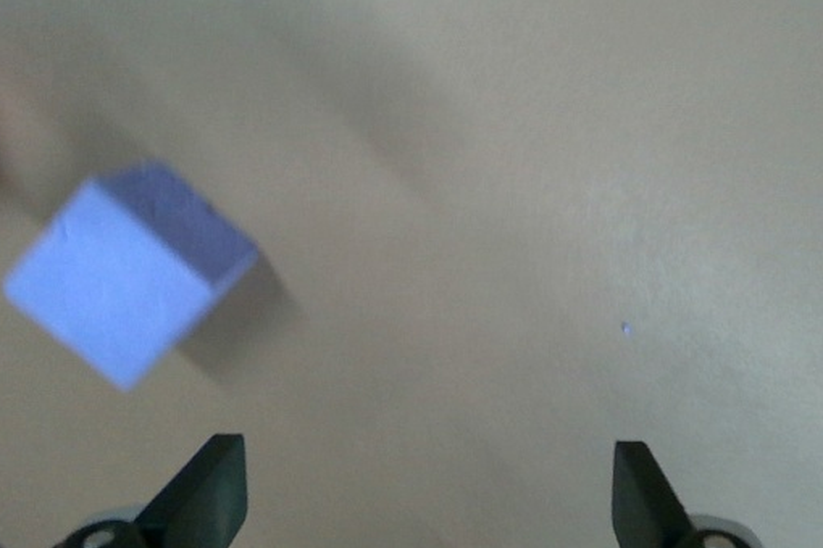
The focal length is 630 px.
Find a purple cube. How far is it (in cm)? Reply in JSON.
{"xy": [123, 268], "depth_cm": 23.7}
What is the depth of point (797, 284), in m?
0.304
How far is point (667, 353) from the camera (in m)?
0.312
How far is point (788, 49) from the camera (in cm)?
27.7
